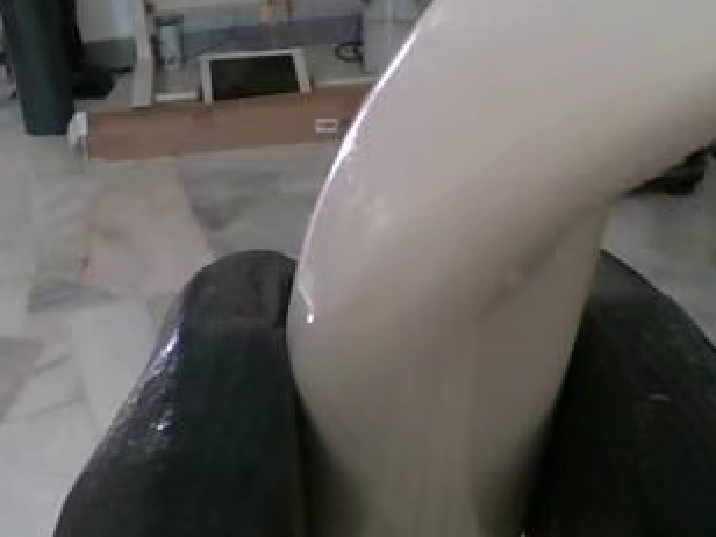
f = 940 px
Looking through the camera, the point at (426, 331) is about 64 millimetres away.
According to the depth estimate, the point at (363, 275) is 63 millimetres from the camera.
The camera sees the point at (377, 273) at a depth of 63 millimetres.
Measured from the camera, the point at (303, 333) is 69 millimetres away.
